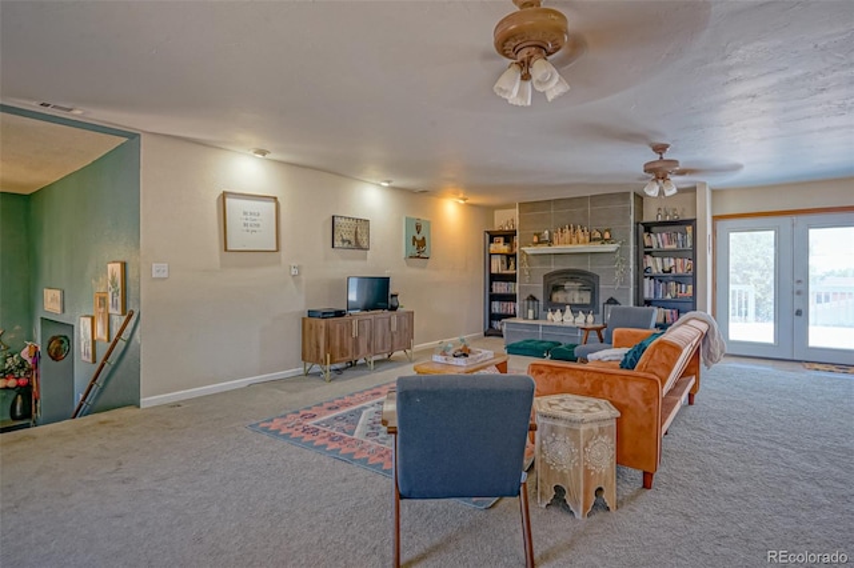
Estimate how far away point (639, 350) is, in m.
3.07
